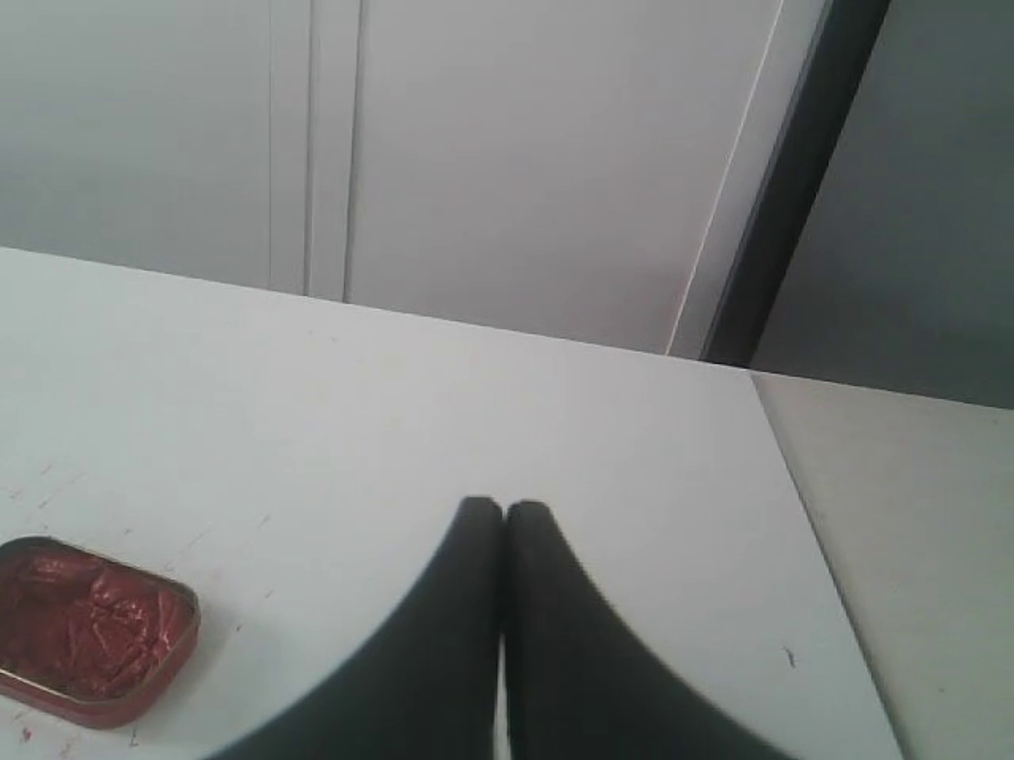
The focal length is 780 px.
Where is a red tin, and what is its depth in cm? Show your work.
Position in the image: (87, 626)
Endpoints: (57, 714), (110, 560)
Span in the image = √((110 − 57)² + (714 − 560)²) = 163 px
Physical span ≈ 8.5 cm
Depth = focal length × physical span / span in the image = 780 × 8.5 / 163 = 40.7 cm
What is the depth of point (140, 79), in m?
0.84
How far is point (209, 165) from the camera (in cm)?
88.1
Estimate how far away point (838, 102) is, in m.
0.76
